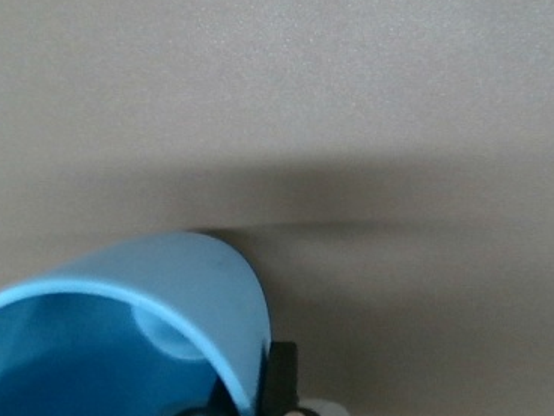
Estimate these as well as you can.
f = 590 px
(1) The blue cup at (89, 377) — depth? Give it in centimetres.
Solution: 20.1
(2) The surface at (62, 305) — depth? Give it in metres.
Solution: 0.193
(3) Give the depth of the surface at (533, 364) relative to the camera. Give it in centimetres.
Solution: 22.4
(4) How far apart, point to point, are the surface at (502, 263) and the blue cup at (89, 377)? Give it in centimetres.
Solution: 15.1
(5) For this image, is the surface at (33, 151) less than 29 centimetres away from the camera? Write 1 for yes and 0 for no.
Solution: 1
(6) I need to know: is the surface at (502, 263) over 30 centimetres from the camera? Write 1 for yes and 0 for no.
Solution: 0
